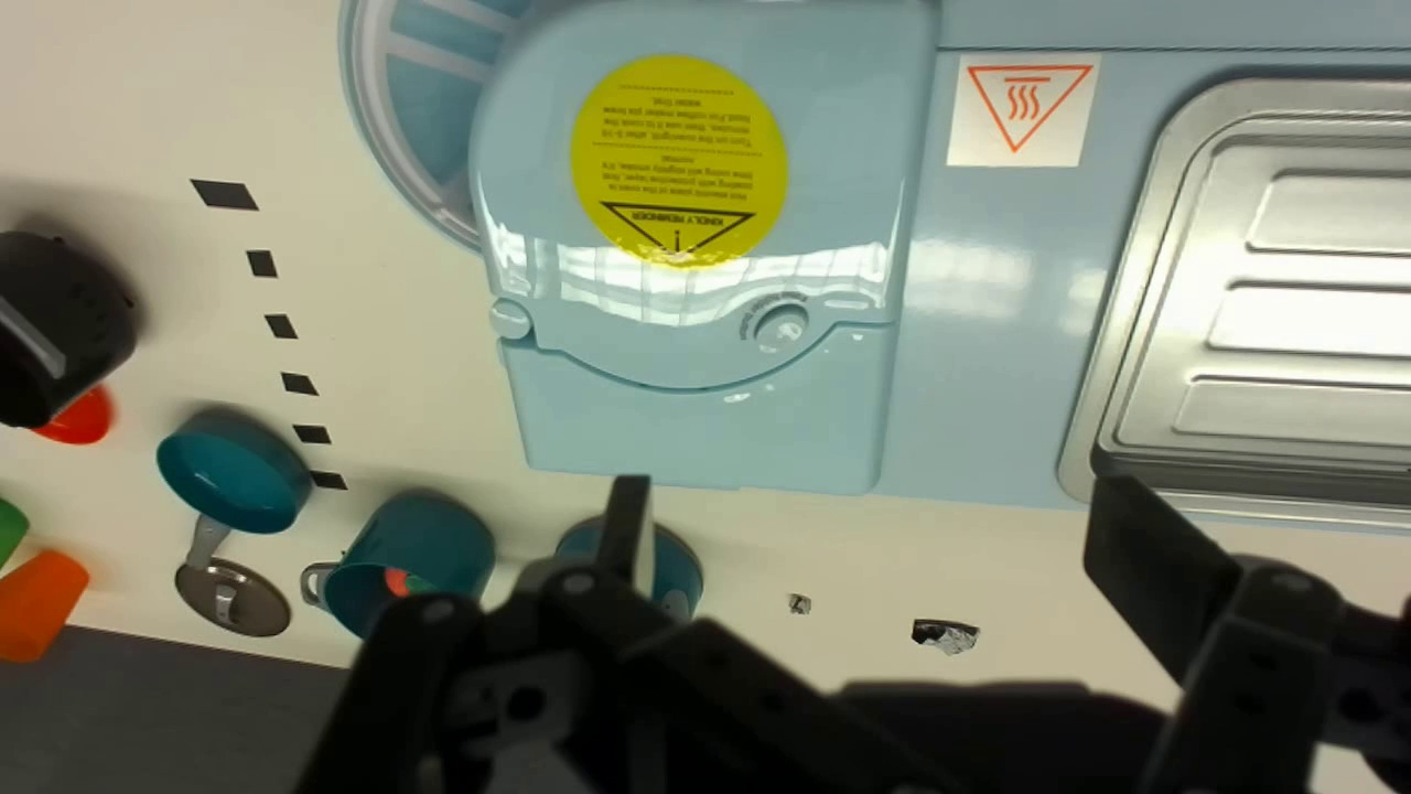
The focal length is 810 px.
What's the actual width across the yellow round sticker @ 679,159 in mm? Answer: Roughly 65 millimeters
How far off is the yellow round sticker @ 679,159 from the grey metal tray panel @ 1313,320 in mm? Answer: Roughly 200 millimeters
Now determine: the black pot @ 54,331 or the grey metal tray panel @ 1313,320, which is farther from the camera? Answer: The black pot
